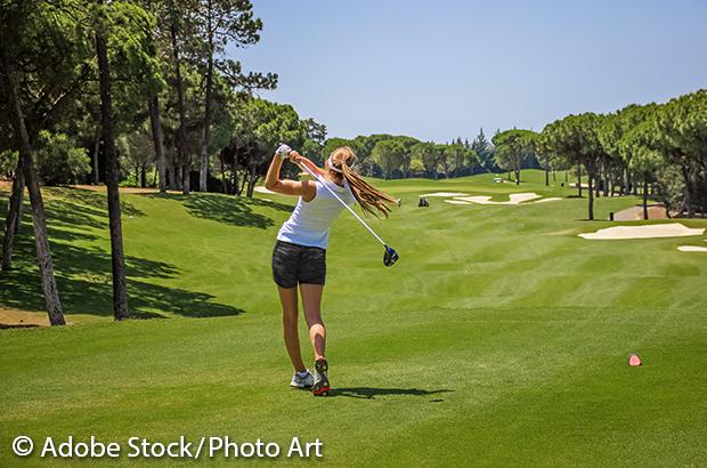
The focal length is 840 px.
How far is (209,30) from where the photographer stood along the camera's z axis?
197ft

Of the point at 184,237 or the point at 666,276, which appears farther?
the point at 184,237

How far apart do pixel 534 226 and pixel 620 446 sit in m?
61.2

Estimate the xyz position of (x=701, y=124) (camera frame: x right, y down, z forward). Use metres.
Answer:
(25.97, -8.12, 62.34)

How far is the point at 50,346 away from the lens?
1273cm

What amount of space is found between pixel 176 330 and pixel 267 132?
2545 inches

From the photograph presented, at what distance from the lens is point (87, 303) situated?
26.8 m

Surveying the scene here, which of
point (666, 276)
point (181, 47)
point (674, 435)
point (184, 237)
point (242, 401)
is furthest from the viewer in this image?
point (181, 47)

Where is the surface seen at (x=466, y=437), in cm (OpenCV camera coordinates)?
(96, 172, 707)

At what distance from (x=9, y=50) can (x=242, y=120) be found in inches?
2124

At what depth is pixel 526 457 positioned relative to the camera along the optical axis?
21.4ft

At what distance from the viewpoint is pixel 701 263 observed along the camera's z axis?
34781 millimetres

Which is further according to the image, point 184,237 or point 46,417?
point 184,237

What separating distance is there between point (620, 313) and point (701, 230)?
3666 cm

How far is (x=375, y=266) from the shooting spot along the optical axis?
136 ft

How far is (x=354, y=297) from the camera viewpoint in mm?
31578

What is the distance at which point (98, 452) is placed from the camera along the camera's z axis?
6707 mm

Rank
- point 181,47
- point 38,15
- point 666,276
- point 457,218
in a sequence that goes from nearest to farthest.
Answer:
1. point 38,15
2. point 666,276
3. point 181,47
4. point 457,218

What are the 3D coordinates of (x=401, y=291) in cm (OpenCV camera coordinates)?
(191, 227, 3294)

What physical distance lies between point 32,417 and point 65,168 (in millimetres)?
55785

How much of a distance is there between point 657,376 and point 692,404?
4.49ft

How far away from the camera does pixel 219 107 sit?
214ft

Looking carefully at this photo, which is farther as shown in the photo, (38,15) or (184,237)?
(184,237)
